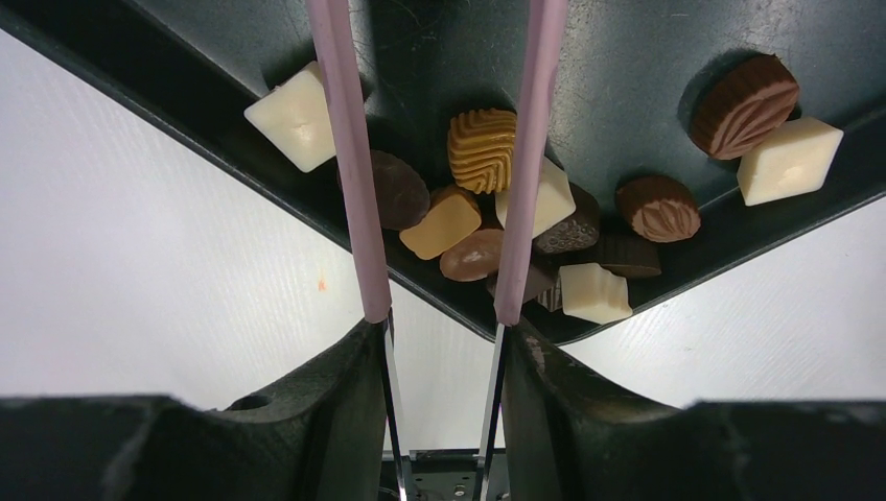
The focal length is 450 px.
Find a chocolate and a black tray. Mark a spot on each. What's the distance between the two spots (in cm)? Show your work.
Chocolate: pixel (748, 103), depth ≈ 14.6 cm
Black tray: pixel (183, 57), depth ≈ 13.8 cm
Offset across the image ≈ 18.1 cm
Depth offset = 14.6 - 13.8 = 0.8 cm
Total distance = √(offset across the image² + depth offset²) = √(18.1² + 0.8²) = 18.1 cm
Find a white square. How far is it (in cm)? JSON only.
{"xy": [783, 171], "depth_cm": 16.3}
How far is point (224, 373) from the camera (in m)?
0.274
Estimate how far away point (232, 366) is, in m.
0.270
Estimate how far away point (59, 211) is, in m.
0.183
